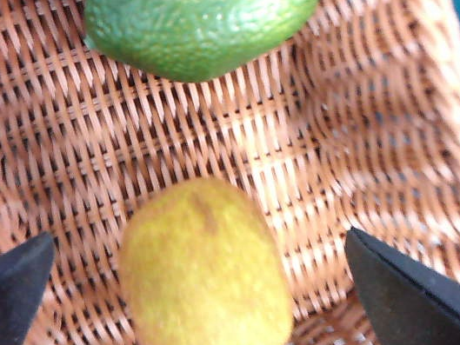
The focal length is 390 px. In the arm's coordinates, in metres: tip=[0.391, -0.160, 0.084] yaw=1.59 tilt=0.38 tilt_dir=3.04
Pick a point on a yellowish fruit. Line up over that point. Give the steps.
Yellowish fruit: at (203, 270)
Going straight down, the gripper lands at: (203, 237)
Gap right in the picture ≈ 0.000 m
Gap up in the picture ≈ -0.011 m
Picture right, in the arm's axes = (cos(yaw), sin(yaw)) = (cos(1.59), sin(1.59)) = (-0.019, 1.000)
Picture up, in the arm's axes = (-sin(yaw), cos(yaw)) = (-1.000, -0.019)
Move = gap right × picture right + gap up × picture up = 0.000 × (-0.019, 1.000) + (-0.011) × (-1.000, -0.019) = (0.011, 0.000) m
Target = tip + move = (0.391, -0.160) + (0.011, 0.000) = (0.402, -0.160) m
Length of the move = √(0.011² + 0.000²) = 0.011 m
Lined up before the move (within 0.02 m)? 0.011 < 0.02, so yes
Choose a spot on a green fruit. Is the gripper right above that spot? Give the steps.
Green fruit: at (203, 7)
Going straight down, the gripper lands at: (203, 237)
Gap right in the picture ≈ -0.001 m
Gap up in the picture ≈ 0.072 m
Picture right, in the arm's axes = (cos(yaw), sin(yaw)) = (cos(1.59), sin(1.59)) = (-0.019, 1.000)
Picture up, in the arm's axes = (-sin(yaw), cos(yaw)) = (-1.000, -0.019)
Move = gap right × picture right + gap up × picture up = -0.001 × (-0.019, 1.000) + 0.072 × (-1.000, -0.019) = (-0.072, -0.002) m
Target = tip + move = (0.391, -0.160) + (-0.072, -0.002) = (0.319, -0.162) m
Length of the move = √((-0.072)² + (-0.002)²) = 0.072 m
Lined up (within 0.02 m)? 0.072 ≥ 0.02, so no
